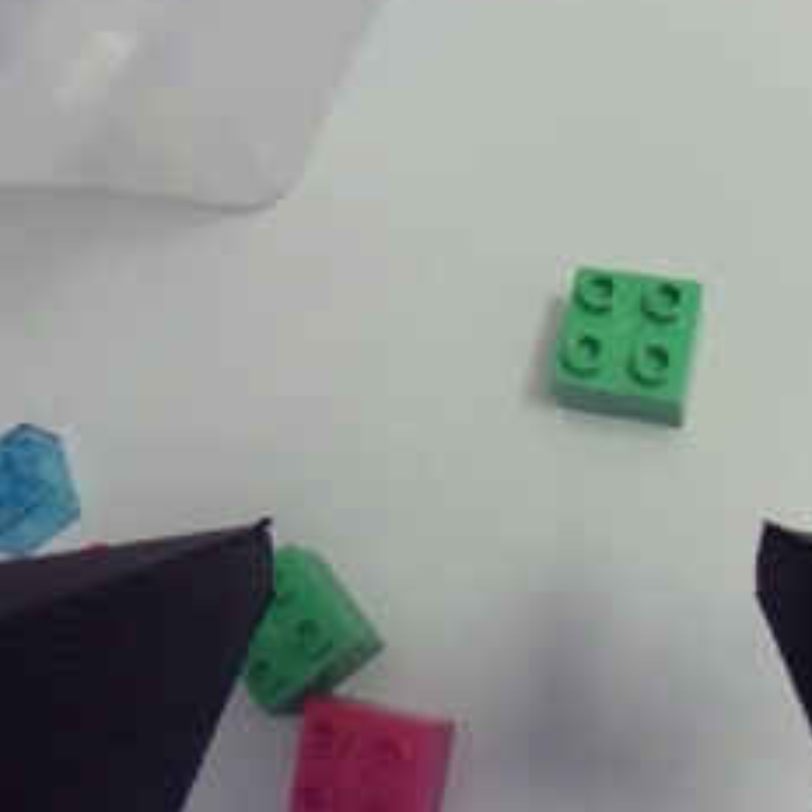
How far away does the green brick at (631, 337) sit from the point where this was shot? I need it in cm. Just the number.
18.7
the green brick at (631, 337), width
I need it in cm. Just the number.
3.3
